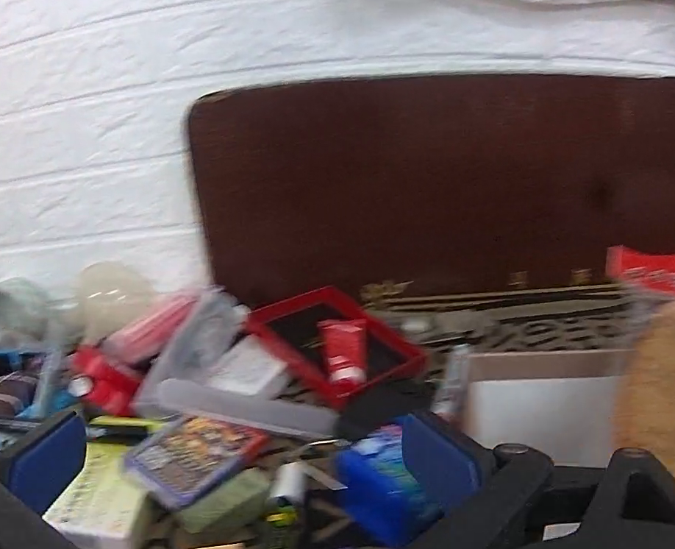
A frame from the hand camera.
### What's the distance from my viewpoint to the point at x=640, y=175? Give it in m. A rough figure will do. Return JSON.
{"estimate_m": 0.50}

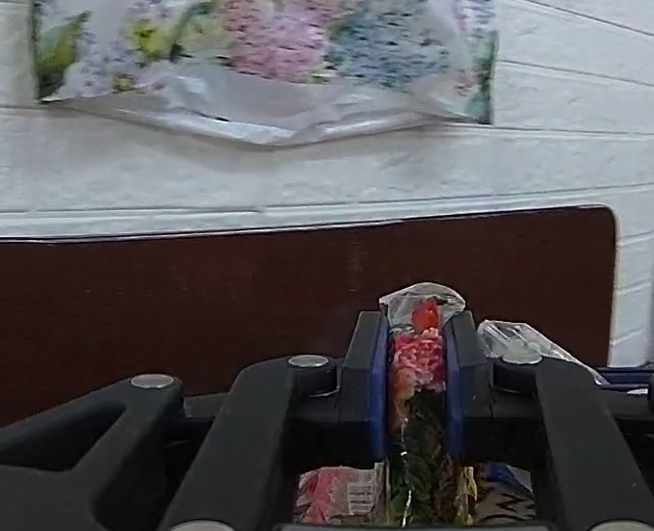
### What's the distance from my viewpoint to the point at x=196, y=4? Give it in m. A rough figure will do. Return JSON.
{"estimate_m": 0.46}

